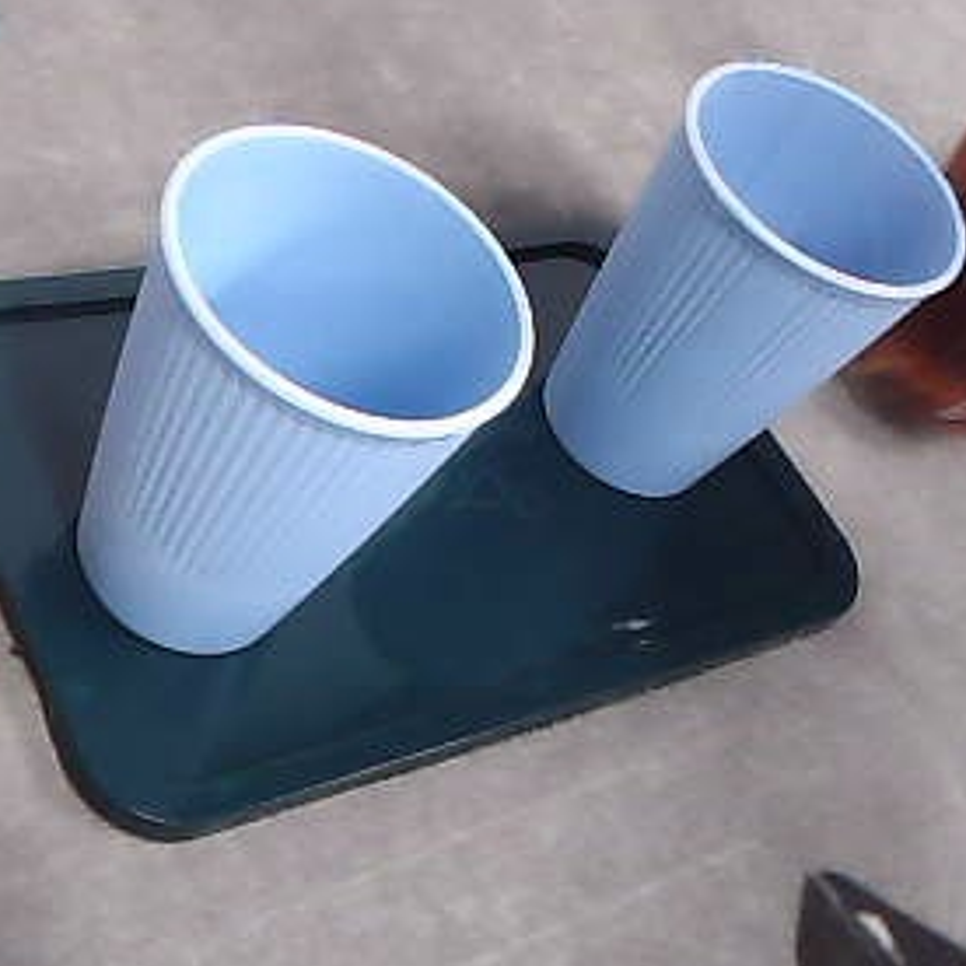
Since the dark tray located at [530, 596] won't move, the blue cup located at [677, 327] must go to the left in the image to meet it.
In image terms, the vertical direction the blue cup must move to reach the dark tray located at [530, 596] is down.
